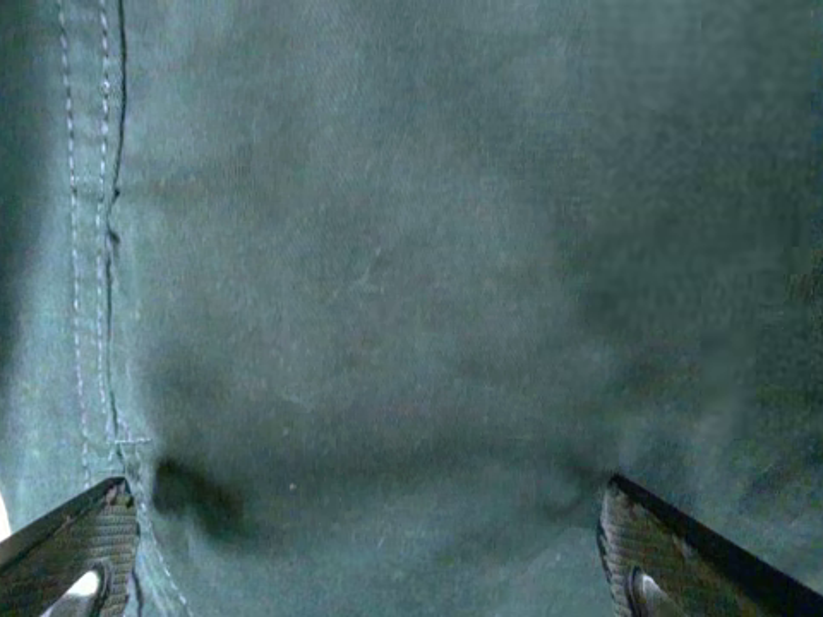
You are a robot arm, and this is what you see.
- Give the end-effector-frame move to the dark fabric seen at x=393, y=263, all three parts. Use centimeters. Round it.
= 0 right / 4 up / 2 forward
